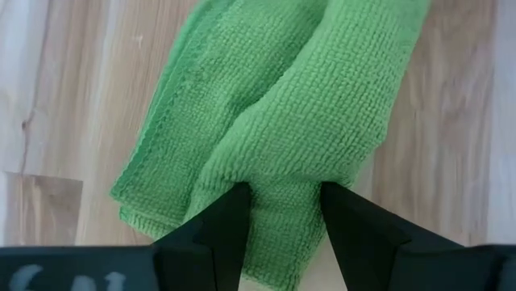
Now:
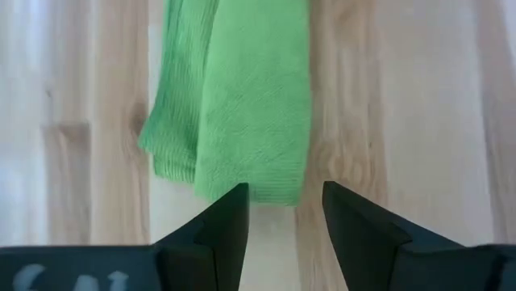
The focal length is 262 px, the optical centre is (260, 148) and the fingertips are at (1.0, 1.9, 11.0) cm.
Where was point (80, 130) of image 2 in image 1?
[64, 185]
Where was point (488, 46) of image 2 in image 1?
out of view
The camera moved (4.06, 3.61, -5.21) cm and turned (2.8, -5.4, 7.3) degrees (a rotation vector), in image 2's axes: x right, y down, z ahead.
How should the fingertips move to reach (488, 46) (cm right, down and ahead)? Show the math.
Same point in image 1: out of view, so can't triangulate
Depth by eye ~ 12.0 cm
Right of the camera ~ 10.6 cm
Down from the camera ~ -4.7 cm
Offset = (right, down, depth) - fingertips = (10.6, -4.7, 12.0) - (1.0, 1.9, 11.0) = (9.6, -6.6, 1.0) cm
Between the fingers? no
